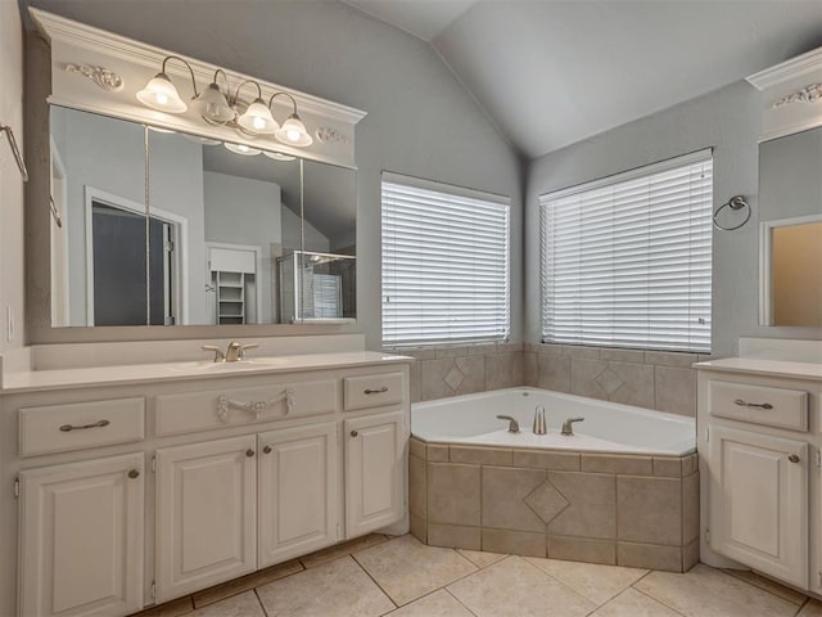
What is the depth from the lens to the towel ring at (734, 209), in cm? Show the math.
Opposite edges: (712, 213), (752, 213)
Actual span across the view ≈ 21.1 cm
Span in pixels = 752 - 712 = 40 px
Focal length ≈ 430 px
Depth = focal length · actual span / span in pixels = 430 · 21.1 / 40 = 226.8 cm
